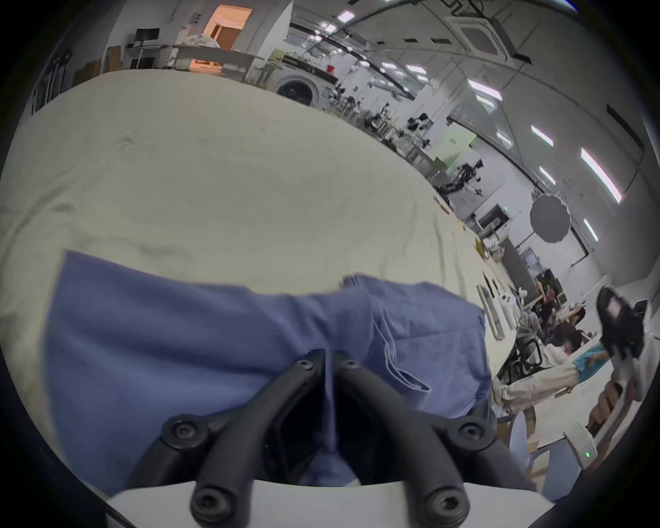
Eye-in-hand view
[INFO] the surface at column 300, row 270 depth (centimetres): 17.0
[INFO] depth at the surface at column 211, row 281 (centimetres): 12.2
[INFO] the surface at column 267, row 347 range from camera (centimetres): 9.1
[INFO] farthest of the surface at column 411, row 254 and the surface at column 265, row 217: surface at column 411, row 254
[INFO] the surface at column 429, row 136 minus the surface at column 247, row 150 depth (centimetres): 550.9
